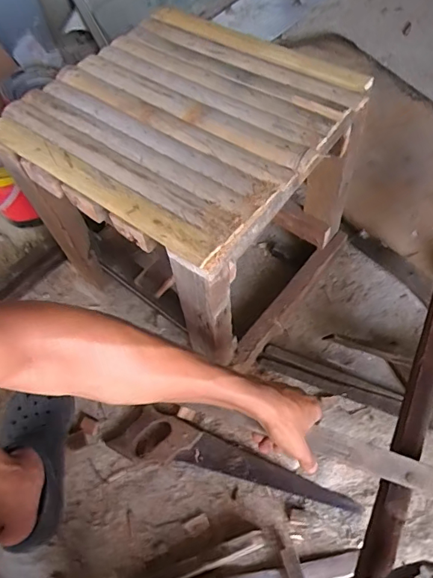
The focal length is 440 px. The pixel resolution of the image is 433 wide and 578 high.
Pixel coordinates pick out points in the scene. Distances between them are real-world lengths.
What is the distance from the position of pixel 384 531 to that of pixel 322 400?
0.254 meters

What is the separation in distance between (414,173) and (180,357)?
0.831 metres

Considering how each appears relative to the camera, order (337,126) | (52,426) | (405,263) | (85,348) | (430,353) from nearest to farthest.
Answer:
(85,348), (337,126), (430,353), (52,426), (405,263)

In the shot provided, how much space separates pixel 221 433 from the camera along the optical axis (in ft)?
2.564

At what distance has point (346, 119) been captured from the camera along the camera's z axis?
0.573 m

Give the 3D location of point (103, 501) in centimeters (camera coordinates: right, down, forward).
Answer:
(-18.9, 35.6, 75.7)

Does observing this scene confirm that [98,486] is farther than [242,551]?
Yes

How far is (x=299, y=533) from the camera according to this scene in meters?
0.703

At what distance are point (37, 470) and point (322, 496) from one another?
45.0cm

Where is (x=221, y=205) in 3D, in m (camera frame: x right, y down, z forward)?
(0.006, -0.094, 0.490)

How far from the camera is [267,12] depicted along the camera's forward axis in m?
1.381

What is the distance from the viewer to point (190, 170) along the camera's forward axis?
52.6 cm

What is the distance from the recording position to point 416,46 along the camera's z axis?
1.294 m

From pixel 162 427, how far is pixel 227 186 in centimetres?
46.8

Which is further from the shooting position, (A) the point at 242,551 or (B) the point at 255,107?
(A) the point at 242,551

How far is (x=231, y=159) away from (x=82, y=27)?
940 millimetres

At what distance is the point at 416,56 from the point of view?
1266 mm

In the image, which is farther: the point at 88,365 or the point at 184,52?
the point at 184,52

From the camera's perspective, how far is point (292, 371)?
78.2cm

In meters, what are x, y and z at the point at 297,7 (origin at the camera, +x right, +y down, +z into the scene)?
(0.270, -0.940, 1.422)

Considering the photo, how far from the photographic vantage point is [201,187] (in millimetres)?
508

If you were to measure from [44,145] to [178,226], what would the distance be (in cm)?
21.7

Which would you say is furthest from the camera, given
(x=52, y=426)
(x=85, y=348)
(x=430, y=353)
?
(x=52, y=426)
